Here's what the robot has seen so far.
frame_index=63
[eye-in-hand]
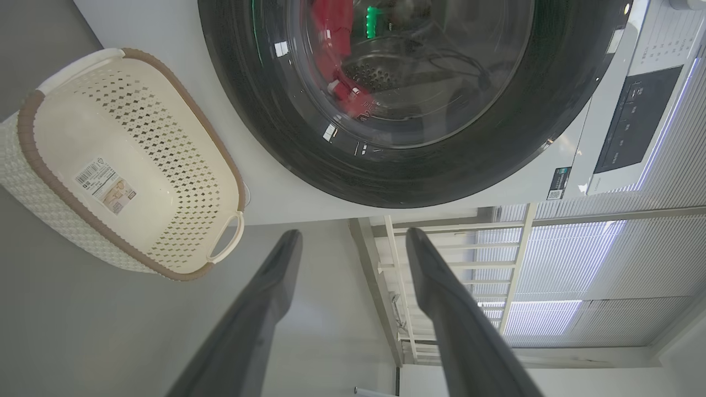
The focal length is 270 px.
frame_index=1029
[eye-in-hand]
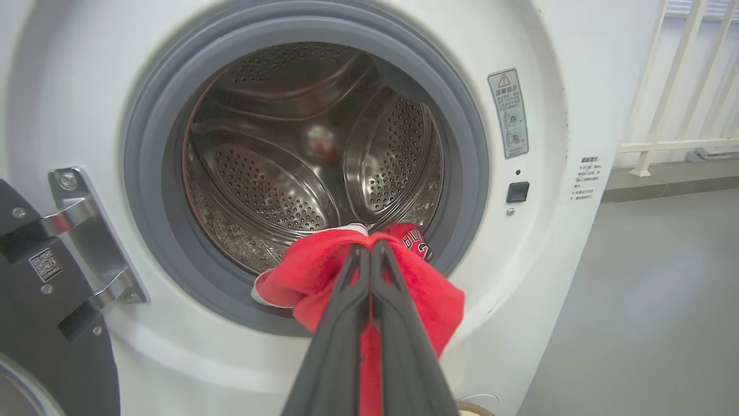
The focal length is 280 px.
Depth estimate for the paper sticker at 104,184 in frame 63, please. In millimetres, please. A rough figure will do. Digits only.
409
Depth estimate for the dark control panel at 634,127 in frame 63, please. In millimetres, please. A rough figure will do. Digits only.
374
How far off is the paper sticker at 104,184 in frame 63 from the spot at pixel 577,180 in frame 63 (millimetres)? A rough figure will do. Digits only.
768
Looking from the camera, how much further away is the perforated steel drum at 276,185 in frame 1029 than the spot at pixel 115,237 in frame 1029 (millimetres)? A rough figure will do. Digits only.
375
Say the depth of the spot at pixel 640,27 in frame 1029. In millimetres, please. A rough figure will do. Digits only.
221
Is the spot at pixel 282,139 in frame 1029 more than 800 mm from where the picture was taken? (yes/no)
no
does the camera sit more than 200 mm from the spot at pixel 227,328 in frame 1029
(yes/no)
yes
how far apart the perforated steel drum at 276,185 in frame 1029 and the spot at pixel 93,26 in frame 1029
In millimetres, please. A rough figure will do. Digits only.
444
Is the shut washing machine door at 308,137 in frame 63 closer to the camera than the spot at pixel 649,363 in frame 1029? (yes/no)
yes
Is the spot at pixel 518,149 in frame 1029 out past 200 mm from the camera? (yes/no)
yes
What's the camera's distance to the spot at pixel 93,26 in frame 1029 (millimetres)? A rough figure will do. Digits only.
176
